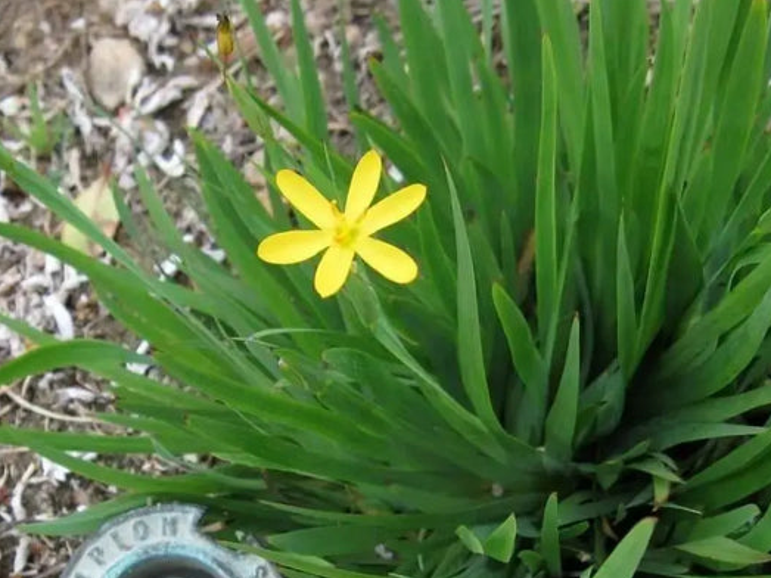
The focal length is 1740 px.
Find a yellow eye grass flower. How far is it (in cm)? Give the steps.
Location: (344, 227)
Endpoints: (258, 245), (425, 198)
Size in the image = √((425 - 258)² + (245 - 198)²) = 173 px
Actual size ≈ 3.0 cm
Depth = focal length · actual size / size in the image = 1740 · 3.0 / 173 = 30.2 cm
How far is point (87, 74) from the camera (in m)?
0.502
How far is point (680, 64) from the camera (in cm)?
35.7
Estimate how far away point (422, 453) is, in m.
0.369
